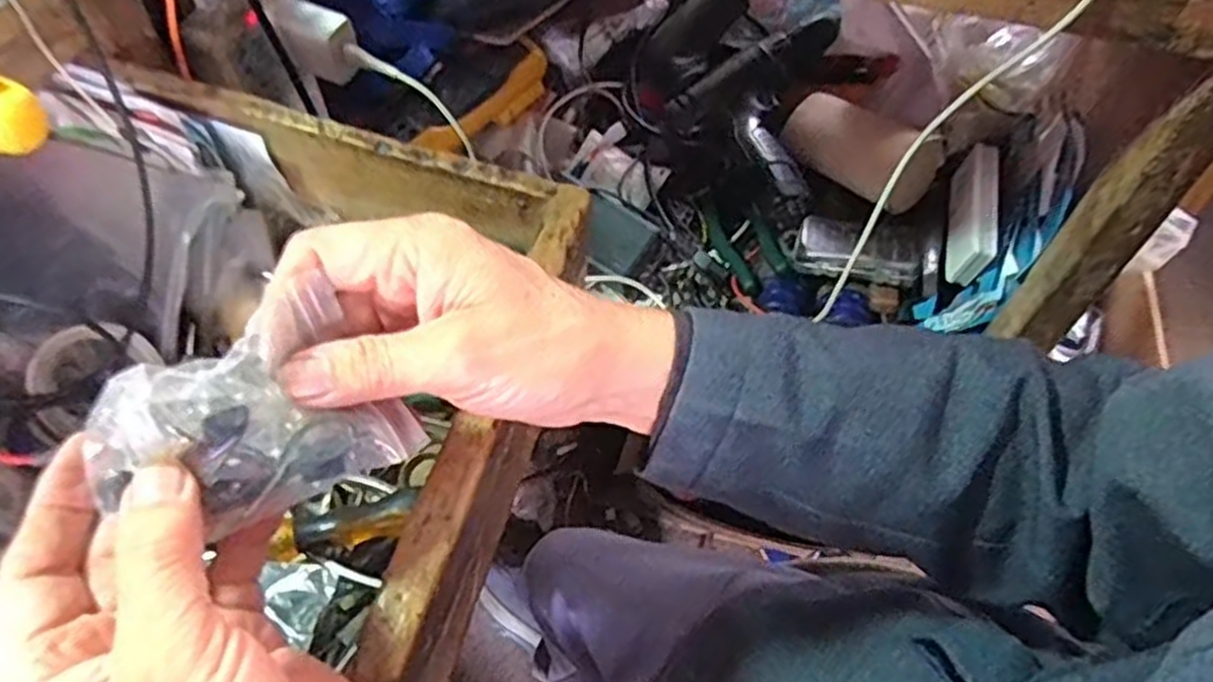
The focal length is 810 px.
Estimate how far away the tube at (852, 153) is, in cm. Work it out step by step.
Endpoints: (792, 112), (931, 184)
Real span ~ 14.1 cm
Apparent span = sqrt((931 - 792)**2 + (184 - 112)**2) = 157 px
Distance from the camera = focal length * real span / apparent span = 810 * 14.1 / 157 = 72.7 cm
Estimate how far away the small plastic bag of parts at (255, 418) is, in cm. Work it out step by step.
Endpoints: (86, 477), (342, 321)
Real span ~ 10.2 cm
Apparent span = sqrt((342 - 86)**2 + (477 - 321)**2) = 300 px
Distance from the camera = focal length * real span / apparent span = 810 * 10.2 / 300 = 27.5 cm
